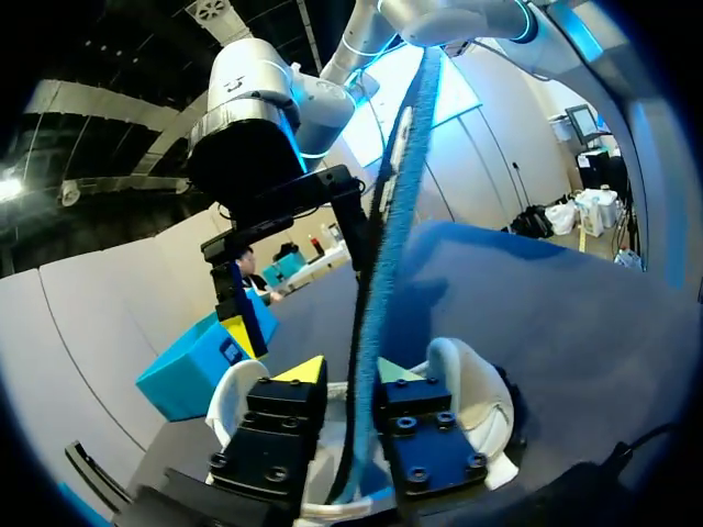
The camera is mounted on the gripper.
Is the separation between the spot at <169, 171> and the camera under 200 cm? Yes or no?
no
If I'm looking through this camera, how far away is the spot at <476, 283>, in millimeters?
338 mm
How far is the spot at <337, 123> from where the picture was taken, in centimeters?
28.0 cm
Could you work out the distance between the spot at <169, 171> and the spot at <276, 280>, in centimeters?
490.2 cm
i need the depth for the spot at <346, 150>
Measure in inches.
75.0 in
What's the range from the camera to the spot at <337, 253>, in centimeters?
175.8 cm
